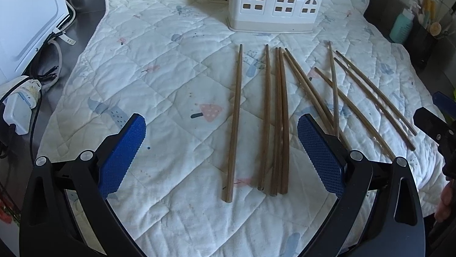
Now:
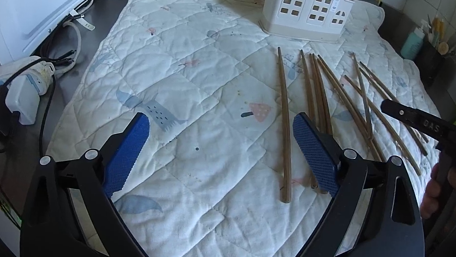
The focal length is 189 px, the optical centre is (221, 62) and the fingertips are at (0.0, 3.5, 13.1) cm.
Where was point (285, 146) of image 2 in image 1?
[231, 146]
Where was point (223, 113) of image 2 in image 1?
[175, 115]
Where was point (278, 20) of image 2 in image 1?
[241, 16]
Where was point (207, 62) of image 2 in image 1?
[166, 67]
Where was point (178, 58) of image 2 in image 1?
[141, 64]
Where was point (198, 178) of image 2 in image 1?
[148, 173]
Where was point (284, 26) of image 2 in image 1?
[249, 22]
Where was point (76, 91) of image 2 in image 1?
[59, 102]
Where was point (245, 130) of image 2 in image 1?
[193, 130]
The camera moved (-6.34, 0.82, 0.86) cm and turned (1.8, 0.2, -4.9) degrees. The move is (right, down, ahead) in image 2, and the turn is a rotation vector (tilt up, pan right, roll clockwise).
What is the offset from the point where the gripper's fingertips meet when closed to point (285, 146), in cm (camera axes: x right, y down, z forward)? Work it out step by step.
In image 1: (231, 146)
Lens distortion: too large to triangulate
Depth by eye ≈ 17.4 cm
Right of the camera ≈ 6.7 cm
Down from the camera ≈ 8.8 cm
Offset = (right, down, depth) - fingertips = (6.7, 8.8, 17.4) - (0.0, 3.5, 13.1) = (6.7, 5.3, 4.3) cm
Between the fingers? no
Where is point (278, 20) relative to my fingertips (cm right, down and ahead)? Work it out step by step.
In image 1: (241, 16)
Lens distortion: too large to triangulate
Depth by eye ≈ 33.8 cm
Right of the camera ≈ 10.6 cm
Down from the camera ≈ -7.8 cm
Offset = (right, down, depth) - fingertips = (10.6, -7.8, 33.8) - (0.0, 3.5, 13.1) = (10.6, -11.3, 20.7) cm
Between the fingers? no
